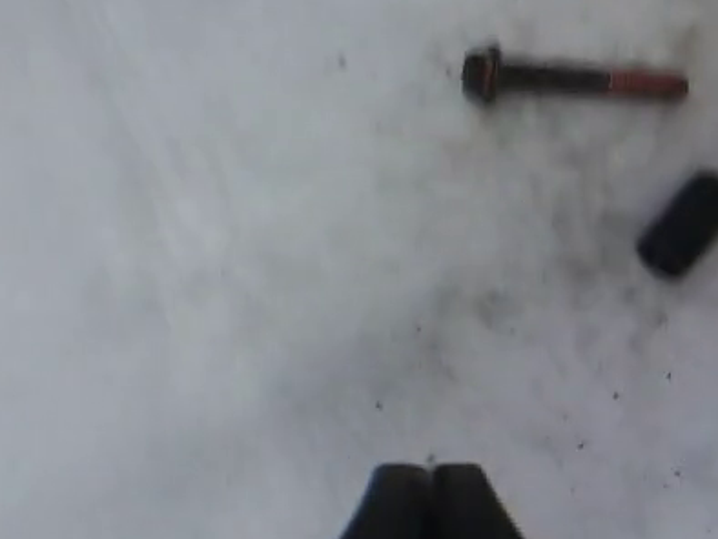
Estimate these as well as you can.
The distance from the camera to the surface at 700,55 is 11.9 in.
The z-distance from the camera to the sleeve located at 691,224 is 10.8 in.
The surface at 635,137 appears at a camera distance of 11.6 in.
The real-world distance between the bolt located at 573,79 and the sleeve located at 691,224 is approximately 2.4 in.
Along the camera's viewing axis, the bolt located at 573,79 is 11.5 in out.
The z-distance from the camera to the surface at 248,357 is 11.0 in.
